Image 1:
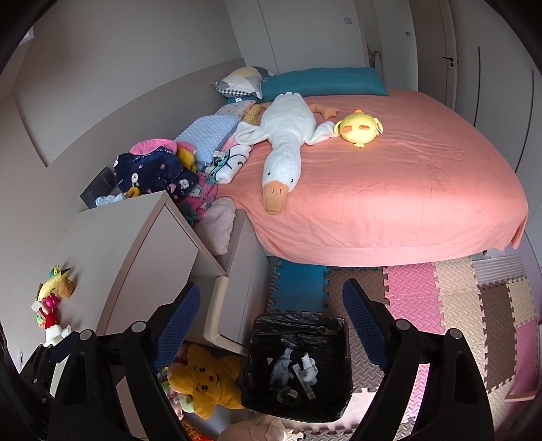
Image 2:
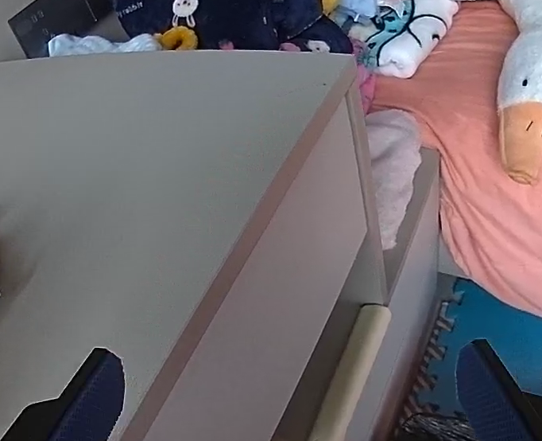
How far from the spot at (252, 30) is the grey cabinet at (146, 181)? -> 31.5 centimetres
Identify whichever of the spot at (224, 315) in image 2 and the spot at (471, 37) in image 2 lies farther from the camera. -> the spot at (471, 37) in image 2
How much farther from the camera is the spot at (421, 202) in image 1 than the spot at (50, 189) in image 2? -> 28.7 centimetres
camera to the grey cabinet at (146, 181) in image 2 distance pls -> 29.1 centimetres
